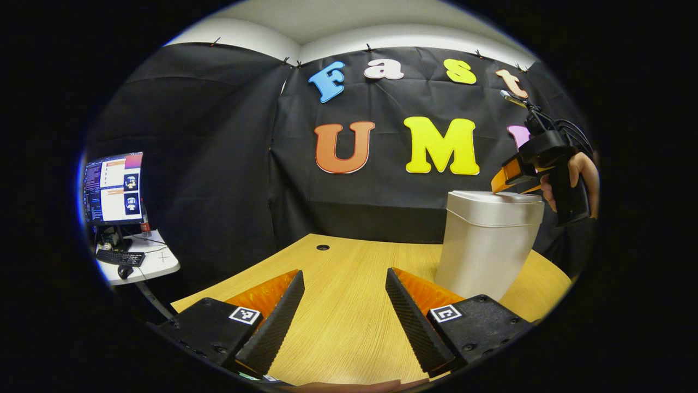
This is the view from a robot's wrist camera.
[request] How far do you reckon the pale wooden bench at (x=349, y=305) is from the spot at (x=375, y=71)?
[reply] 113.2 cm
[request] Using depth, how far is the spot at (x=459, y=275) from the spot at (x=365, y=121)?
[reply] 77.0 cm
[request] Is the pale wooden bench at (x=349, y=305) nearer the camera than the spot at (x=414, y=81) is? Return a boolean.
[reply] true
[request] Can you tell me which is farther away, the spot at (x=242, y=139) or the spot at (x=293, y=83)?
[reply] the spot at (x=293, y=83)
